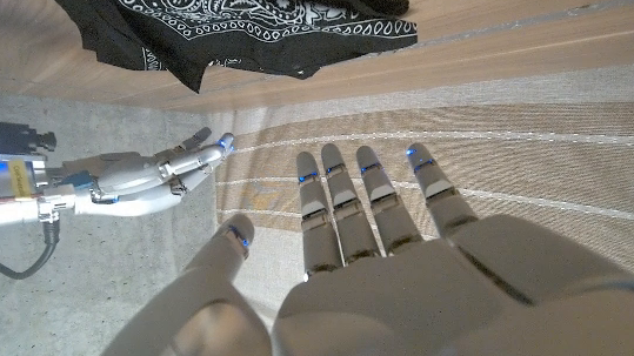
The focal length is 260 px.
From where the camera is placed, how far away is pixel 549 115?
0.470 m

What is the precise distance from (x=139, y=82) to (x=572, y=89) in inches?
31.52

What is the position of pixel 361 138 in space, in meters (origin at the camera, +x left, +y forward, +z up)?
(-0.115, 0.682, 0.094)

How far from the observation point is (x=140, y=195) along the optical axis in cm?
29.2

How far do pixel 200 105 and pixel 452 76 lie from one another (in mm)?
705

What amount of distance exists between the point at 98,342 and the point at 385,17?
3.762 feet

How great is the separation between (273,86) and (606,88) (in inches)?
22.58

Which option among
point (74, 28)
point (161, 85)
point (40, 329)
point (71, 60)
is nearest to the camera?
point (74, 28)

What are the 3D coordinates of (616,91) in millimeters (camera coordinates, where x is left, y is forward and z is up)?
(-469, 424, 124)

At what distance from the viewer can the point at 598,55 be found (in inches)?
14.96

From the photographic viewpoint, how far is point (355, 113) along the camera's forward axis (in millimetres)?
687

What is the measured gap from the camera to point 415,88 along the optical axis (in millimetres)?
590

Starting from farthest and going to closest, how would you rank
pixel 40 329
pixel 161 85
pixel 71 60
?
pixel 40 329, pixel 161 85, pixel 71 60

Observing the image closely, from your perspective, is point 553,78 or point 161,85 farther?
point 161,85

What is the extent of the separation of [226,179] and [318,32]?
35.16 inches

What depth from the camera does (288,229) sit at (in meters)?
0.859

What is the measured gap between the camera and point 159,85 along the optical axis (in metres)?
0.563

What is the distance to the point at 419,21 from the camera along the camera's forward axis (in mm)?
277

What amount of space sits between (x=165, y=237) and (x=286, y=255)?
48.2 cm

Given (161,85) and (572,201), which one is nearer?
(572,201)

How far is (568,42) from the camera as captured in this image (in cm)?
33.1

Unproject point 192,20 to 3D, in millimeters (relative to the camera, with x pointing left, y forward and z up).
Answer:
(110, 234, 126)

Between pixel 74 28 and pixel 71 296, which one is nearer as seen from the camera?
pixel 74 28
